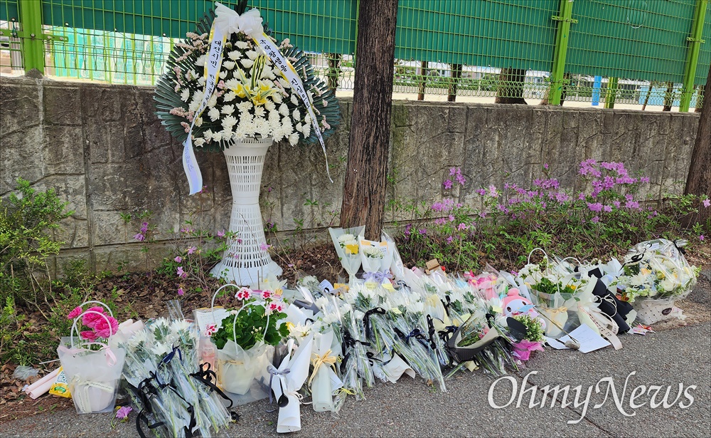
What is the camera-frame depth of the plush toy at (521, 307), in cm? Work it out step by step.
Opposite edges: (508, 291), (545, 327)
Real size across the view ≈ 33.6 cm
Apparent size = √((545 - 508)² + (327 - 291)²) = 52 px
Focal length ≈ 520 px
Distance from the camera = focal length · real size / apparent size = 520 · 33.6 / 52 = 336.0 cm
